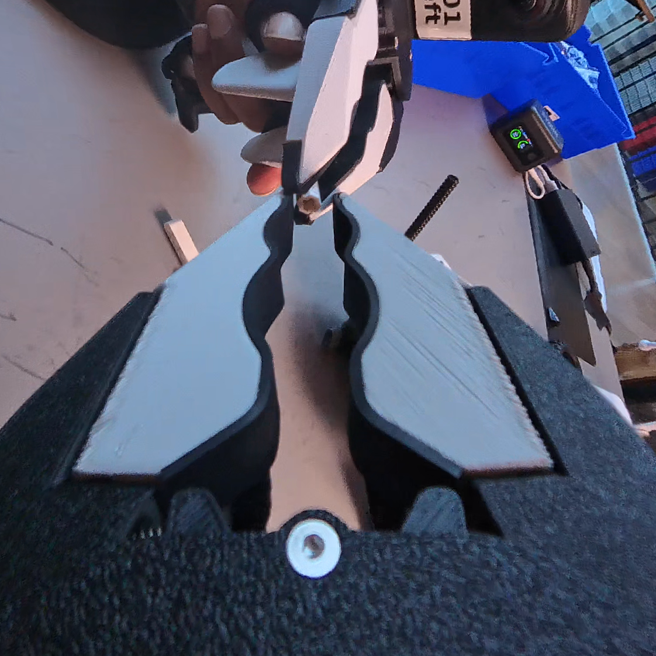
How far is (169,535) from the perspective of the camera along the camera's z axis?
0.06 metres

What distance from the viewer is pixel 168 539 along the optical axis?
57 millimetres

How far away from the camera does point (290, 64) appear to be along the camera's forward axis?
15.9 centimetres

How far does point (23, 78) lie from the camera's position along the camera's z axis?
0.685 ft

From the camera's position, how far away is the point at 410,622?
0.05m

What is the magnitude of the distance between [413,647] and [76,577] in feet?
0.11

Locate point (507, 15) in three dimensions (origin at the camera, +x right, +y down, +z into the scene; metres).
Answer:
(0.084, -0.147, 0.199)

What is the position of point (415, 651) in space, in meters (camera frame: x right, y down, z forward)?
(0.008, 0.029, 0.051)

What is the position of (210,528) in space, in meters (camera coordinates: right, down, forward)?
(-0.014, 0.023, 0.061)

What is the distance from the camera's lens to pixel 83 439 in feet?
0.23

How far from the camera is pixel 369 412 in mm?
75

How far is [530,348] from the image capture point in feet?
0.28

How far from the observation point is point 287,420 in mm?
274
